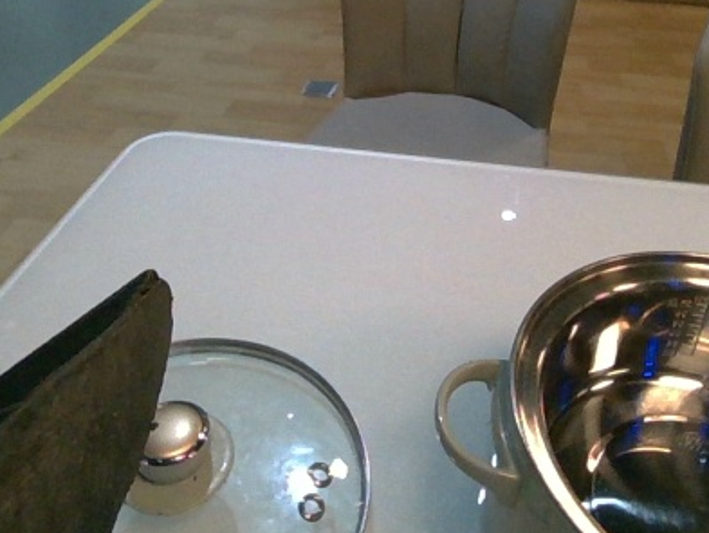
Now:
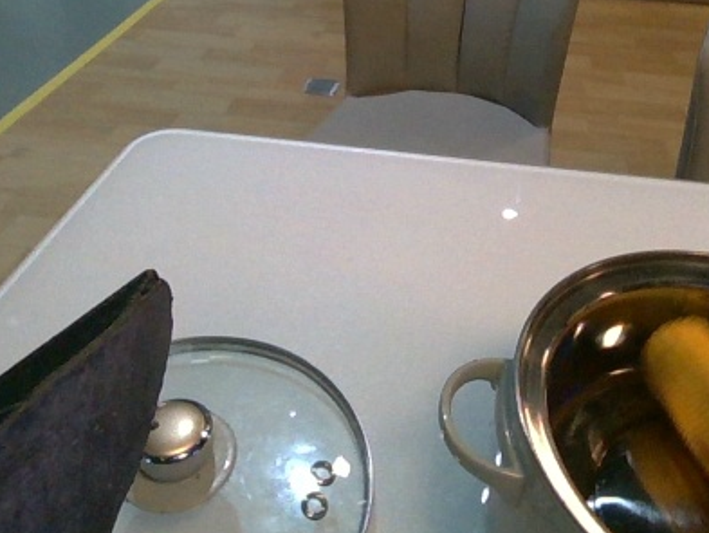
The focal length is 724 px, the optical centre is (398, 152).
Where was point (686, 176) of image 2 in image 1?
[684, 177]
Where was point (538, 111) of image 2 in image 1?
[536, 112]
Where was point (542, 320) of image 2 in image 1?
[537, 321]
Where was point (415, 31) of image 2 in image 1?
[413, 33]
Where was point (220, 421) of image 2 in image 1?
[218, 423]
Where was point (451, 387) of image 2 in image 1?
[447, 389]
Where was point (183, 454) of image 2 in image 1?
[180, 456]
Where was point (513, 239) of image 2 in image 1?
[511, 240]
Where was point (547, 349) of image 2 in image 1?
[543, 350]
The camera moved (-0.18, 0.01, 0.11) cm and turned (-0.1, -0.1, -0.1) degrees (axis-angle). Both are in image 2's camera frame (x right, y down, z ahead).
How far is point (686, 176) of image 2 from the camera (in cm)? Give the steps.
In image 1: (684, 177)
Lens distortion: small
With the camera's turn undone = (684, 177) rotated by (0.1, 0.1, 0.1) degrees = (685, 176)
Parallax in x = 685 - 686 = -1 px, too small to triangulate
Depth ≈ 115.8 cm
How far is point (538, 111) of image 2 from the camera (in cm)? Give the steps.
In image 1: (536, 112)
Lens distortion: small
With the camera's turn undone = (536, 112) rotated by (0.1, 0.1, 0.1) degrees = (537, 111)
Parallax in x = 537 - 538 = -1 px, too small to triangulate
Depth ≈ 146.3 cm
